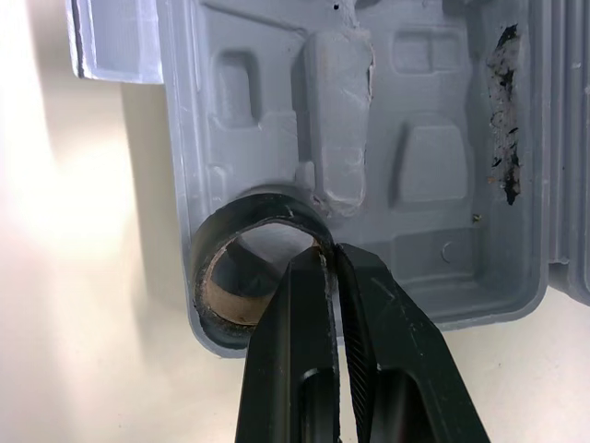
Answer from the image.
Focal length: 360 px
Tell me the distance from the viewpoint to point 423,278. Answer in centimetres.
I'd say 12.5 cm.
From the camera, how far is point 534,265 in centimetres?
Point 534,265 sits about 12.3 cm away.
How much is the distance from point 239,337 to point 534,265 in centimetres?
10.1 cm
What's the as-the-crow-flies distance from point 195,22 to point 423,278 in centimetres?
Around 10.7 cm, point to point.
